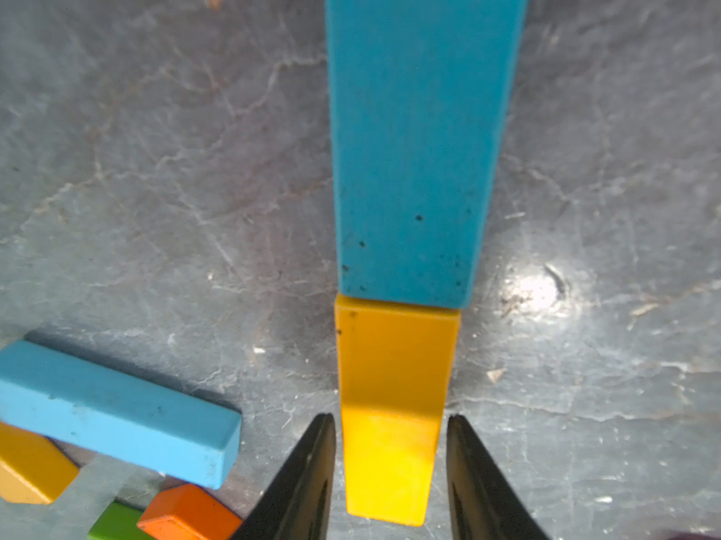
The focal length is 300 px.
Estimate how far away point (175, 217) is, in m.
0.080
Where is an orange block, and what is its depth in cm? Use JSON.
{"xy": [183, 514], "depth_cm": 14.0}
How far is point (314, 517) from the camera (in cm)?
8.2
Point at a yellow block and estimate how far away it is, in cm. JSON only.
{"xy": [397, 340], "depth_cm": 7.1}
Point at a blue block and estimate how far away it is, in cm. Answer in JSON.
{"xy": [54, 394], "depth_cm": 10.2}
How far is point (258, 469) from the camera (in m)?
0.134
